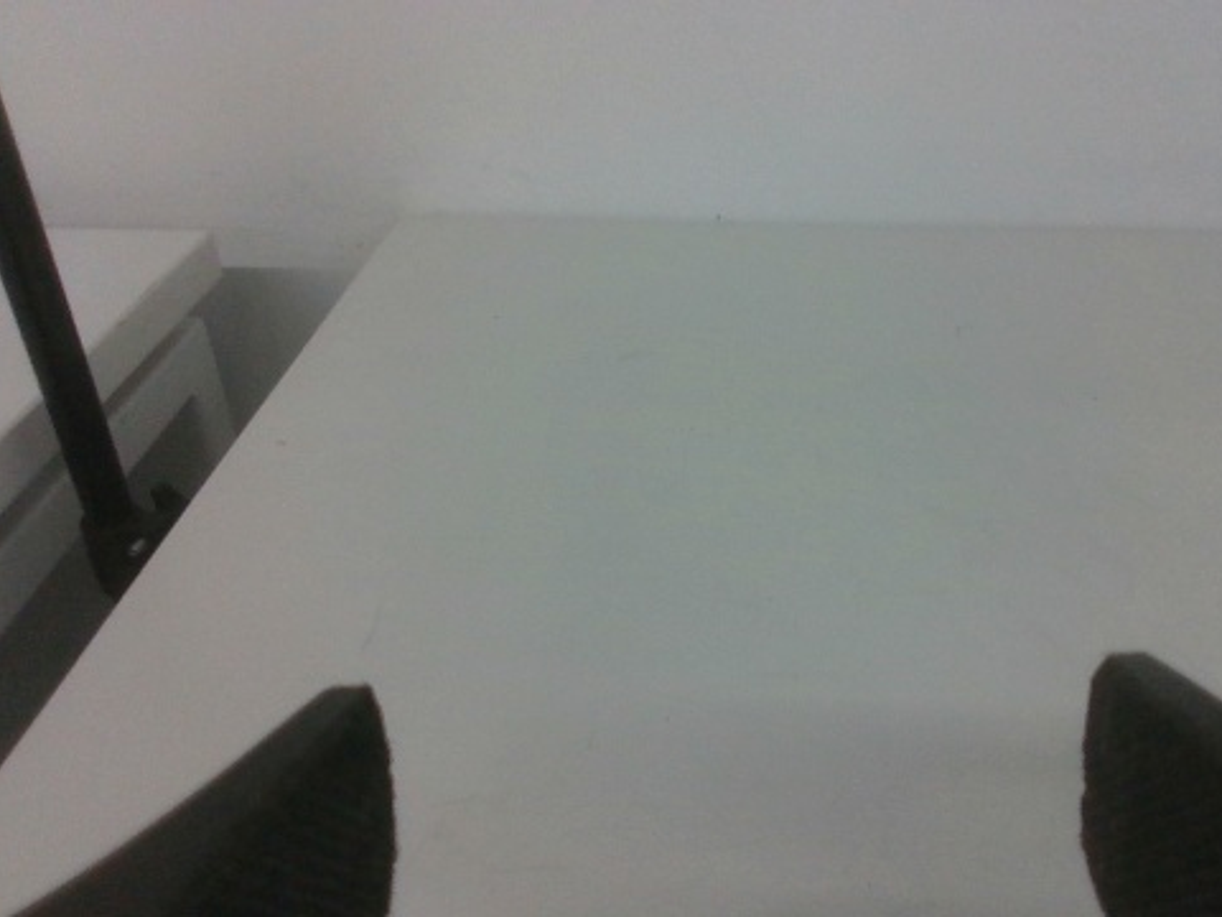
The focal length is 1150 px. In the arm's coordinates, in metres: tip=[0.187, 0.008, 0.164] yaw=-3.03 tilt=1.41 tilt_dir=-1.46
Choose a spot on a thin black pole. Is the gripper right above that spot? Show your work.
Thin black pole: at (36, 306)
Spot straight below the gripper: below the picture
Gap right in the picture ≈ -0.227 m
Gap up in the picture ≈ 0.276 m
Picture right, in the arm's axes = (cos(yaw), sin(yaw)) = (cos(-3.03), sin(-3.03)) = (-0.994, -0.111)
Picture up, in the arm's axes = (-sin(yaw), cos(yaw)) = (0.111, -0.994)
Move = gap right × picture right + gap up × picture up = -0.227 × (-0.994, -0.111) + 0.276 × (0.111, -0.994) = (0.256, -0.249) m
Goal = tip + move = (0.187, 0.008) + (0.256, -0.249) = (0.443, -0.241) m
Distance to move = √(0.256² + (-0.249)²) = 0.357 m
Lined up (within 0.02 m)? 0.357 ≥ 0.02, so no
